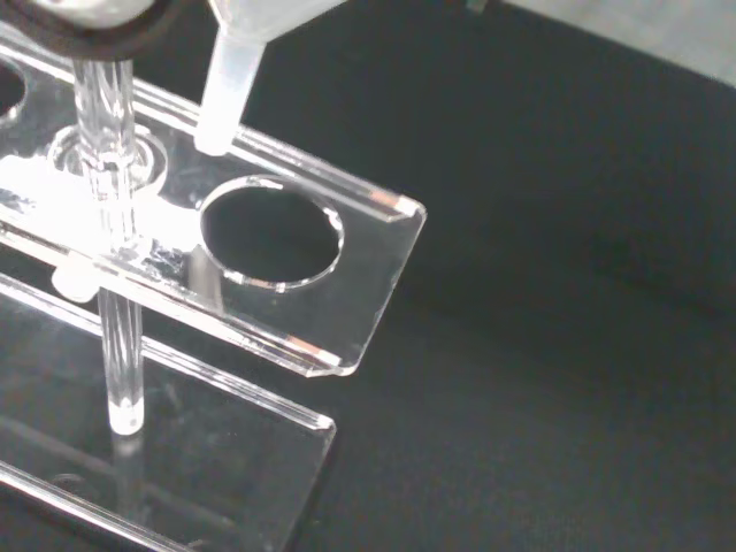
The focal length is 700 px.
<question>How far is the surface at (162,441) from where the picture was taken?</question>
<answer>14.3 inches.</answer>
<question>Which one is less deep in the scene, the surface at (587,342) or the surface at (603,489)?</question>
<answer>The surface at (603,489).</answer>
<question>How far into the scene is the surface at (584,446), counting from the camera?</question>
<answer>16.6 inches.</answer>
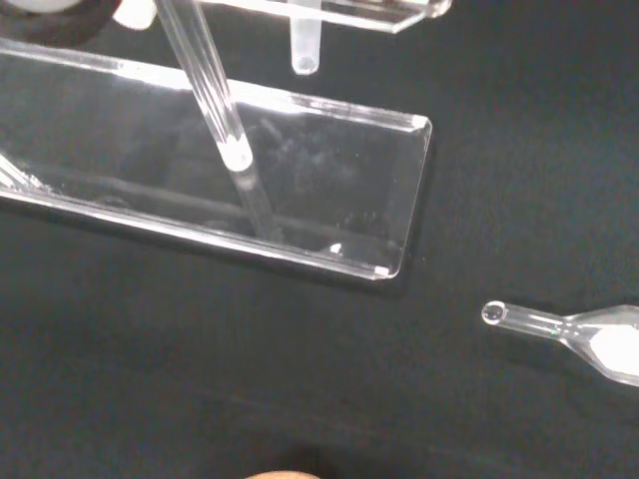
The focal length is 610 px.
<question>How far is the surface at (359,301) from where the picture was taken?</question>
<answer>12.2 inches.</answer>
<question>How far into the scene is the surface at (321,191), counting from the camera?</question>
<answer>13.1 inches.</answer>
